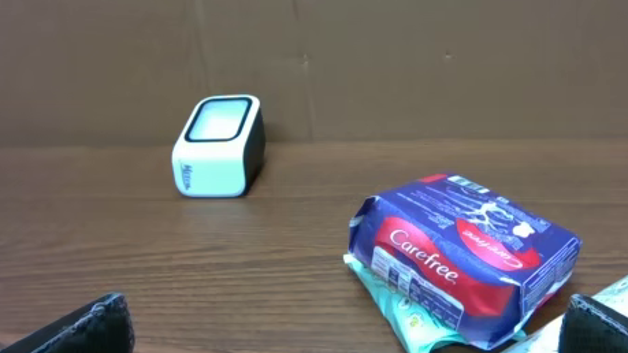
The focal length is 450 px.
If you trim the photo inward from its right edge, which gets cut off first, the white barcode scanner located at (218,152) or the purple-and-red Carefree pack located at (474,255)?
The purple-and-red Carefree pack.
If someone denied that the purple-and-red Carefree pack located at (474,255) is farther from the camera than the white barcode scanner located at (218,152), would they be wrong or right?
Right.
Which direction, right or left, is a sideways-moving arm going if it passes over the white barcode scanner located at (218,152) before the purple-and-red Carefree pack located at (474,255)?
Right.
